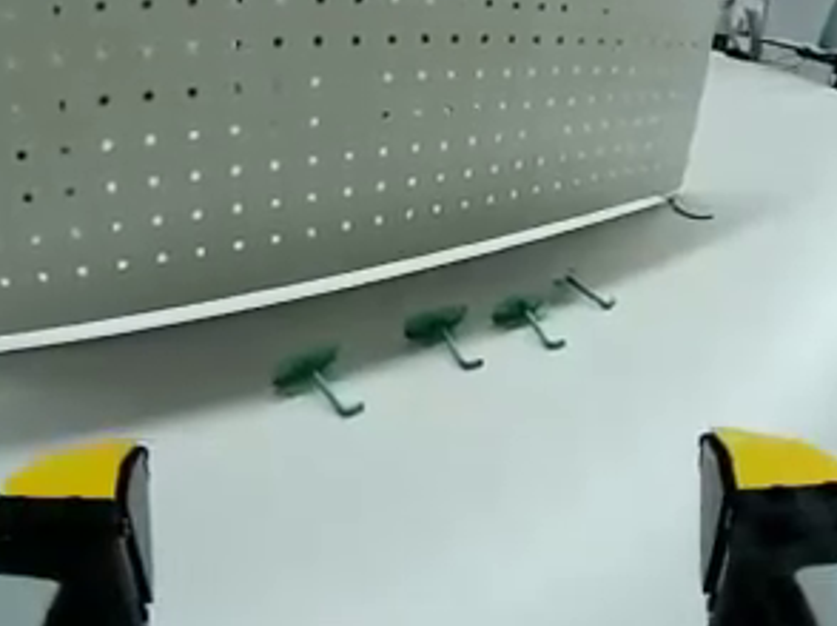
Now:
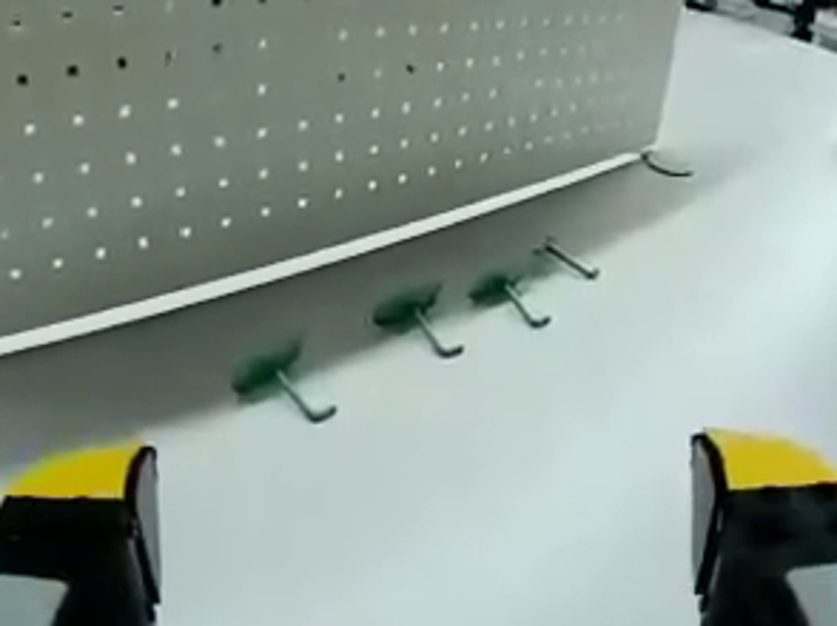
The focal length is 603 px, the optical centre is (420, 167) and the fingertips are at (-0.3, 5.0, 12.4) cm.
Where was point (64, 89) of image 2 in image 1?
[137, 111]
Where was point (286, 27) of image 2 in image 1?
[336, 67]
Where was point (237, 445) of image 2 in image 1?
[273, 436]
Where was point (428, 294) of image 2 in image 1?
[455, 313]
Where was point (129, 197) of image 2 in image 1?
[191, 210]
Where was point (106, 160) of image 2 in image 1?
[173, 176]
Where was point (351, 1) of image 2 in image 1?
[396, 47]
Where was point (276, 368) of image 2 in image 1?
[314, 368]
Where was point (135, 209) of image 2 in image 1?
[195, 221]
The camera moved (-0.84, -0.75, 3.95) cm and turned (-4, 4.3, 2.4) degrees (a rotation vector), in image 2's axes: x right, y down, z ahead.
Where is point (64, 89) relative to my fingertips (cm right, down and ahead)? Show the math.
Match in image 1: (137, 111)
Lens distortion: too large to triangulate
Depth by eye ≈ 25.5 cm
Right of the camera ≈ -17.3 cm
Down from the camera ≈ -3.8 cm
From the fingertips = (right, down, depth) − fingertips = (-17.3, -3.8, 25.5) − (-0.3, 5.0, 12.4) = (-17.0, -8.8, 13.1) cm
Between the fingers? no
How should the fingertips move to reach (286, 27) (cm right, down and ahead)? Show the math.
Match in image 1: (336, 67)
Lens distortion: small
Corrected for the turn = (336, 67) rotated by (4, -4.3, -2.4) degrees = (283, 26)
Shift in x = 283 − 286 = -3 px, too small to triangulate
Depth by eye ≈ 32.0 cm
Right of the camera ≈ -7.4 cm
Down from the camera ≈ -7.7 cm
From the fingertips = (right, down, depth) − fingertips = (-7.4, -7.7, 32.0) − (-0.3, 5.0, 12.4) = (-7.1, -12.7, 19.6) cm
Between the fingers? no
